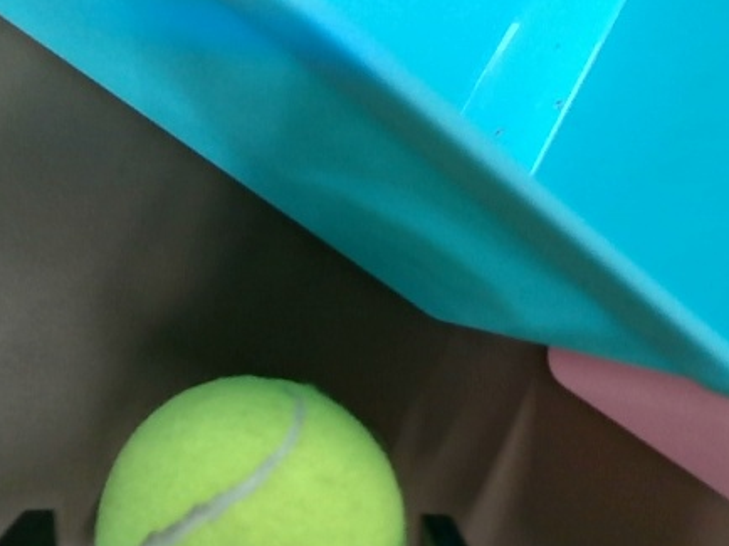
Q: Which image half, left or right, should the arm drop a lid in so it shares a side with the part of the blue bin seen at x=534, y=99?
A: right
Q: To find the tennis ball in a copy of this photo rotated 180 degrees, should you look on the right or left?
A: right
